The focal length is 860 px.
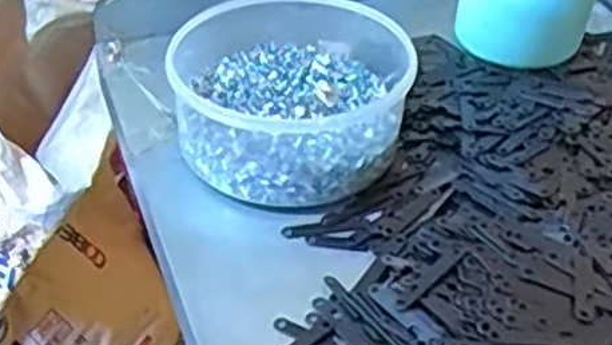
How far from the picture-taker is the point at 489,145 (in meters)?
0.569

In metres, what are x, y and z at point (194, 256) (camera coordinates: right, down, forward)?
(-0.065, 0.049, 0.496)

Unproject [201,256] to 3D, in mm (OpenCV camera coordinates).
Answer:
(-61, 49, 498)

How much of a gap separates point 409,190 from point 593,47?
0.229 meters

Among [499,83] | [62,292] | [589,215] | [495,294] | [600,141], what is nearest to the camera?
[495,294]

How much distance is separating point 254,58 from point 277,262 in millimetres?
159

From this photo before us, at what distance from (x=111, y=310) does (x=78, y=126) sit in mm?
458

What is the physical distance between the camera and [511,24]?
633 millimetres

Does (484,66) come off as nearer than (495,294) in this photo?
No

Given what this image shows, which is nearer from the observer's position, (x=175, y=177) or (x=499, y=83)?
(x=175, y=177)

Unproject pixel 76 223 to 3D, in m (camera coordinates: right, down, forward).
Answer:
(-0.364, 0.082, 1.335)

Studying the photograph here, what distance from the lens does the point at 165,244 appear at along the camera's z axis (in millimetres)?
503

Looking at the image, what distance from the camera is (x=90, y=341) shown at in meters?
1.343

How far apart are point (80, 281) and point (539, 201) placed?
39.33 inches

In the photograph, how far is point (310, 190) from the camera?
51.4cm

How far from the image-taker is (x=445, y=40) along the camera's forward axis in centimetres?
67.4

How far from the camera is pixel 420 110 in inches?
23.47

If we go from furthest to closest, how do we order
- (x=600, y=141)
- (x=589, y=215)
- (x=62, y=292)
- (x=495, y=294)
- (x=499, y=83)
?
(x=62, y=292) → (x=499, y=83) → (x=600, y=141) → (x=589, y=215) → (x=495, y=294)

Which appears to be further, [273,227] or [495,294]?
[273,227]

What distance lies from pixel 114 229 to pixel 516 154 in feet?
3.104

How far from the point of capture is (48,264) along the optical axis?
4.328ft

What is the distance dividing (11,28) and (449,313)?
92.3cm

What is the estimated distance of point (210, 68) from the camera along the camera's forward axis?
1.898ft
